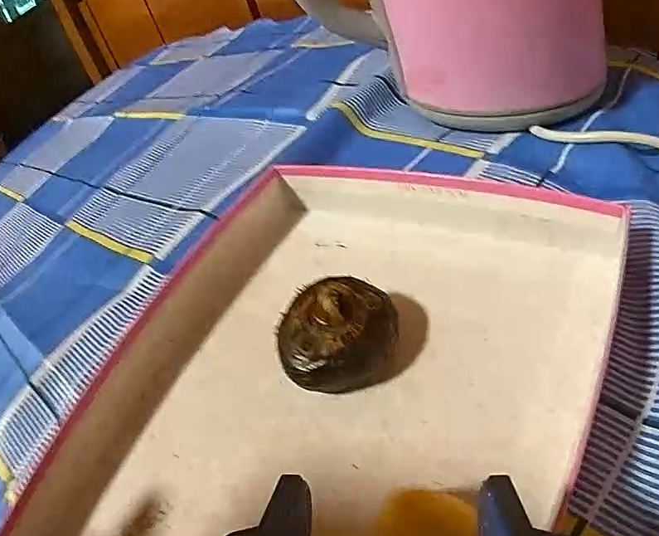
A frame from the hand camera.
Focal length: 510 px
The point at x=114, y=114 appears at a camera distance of 618 millimetres.
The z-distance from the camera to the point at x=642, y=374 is 158 millimetres.
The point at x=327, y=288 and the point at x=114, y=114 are 552 millimetres apart.
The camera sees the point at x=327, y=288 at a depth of 200 millimetres.
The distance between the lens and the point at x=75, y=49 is 1676 millimetres.
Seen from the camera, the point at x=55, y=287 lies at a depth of 346 millimetres.
